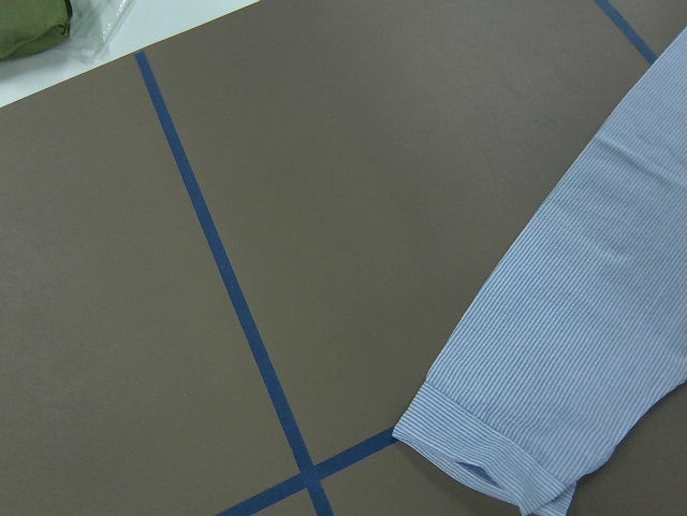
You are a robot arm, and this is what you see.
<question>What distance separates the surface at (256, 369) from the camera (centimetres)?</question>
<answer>Roughly 35.9 centimetres from the viewpoint.</answer>
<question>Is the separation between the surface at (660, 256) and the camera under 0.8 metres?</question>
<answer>yes</answer>
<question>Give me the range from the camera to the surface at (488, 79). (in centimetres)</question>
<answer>Approximately 42.9 centimetres.</answer>
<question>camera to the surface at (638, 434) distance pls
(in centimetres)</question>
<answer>It's 33.0 centimetres away.</answer>
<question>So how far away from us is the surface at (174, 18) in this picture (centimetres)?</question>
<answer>58.3 centimetres or so.</answer>
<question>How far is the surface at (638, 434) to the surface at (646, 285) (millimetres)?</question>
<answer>105 millimetres or so.</answer>
